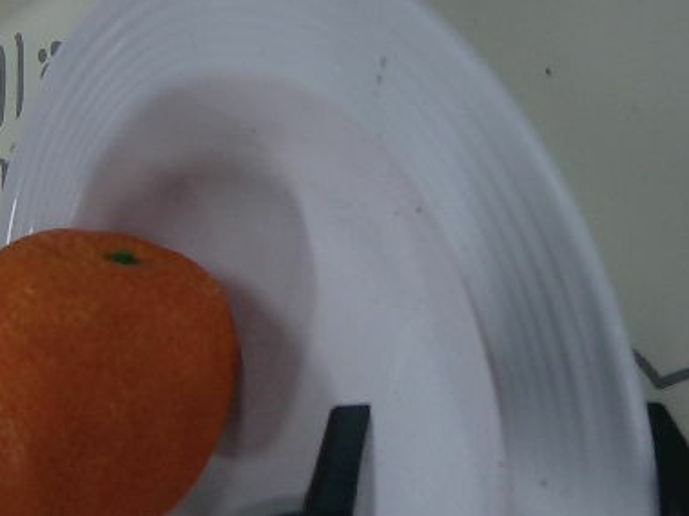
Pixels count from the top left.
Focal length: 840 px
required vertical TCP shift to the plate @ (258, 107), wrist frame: 61 millimeters up.
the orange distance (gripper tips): 117 millimeters.
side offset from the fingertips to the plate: 60 millimeters to the left.
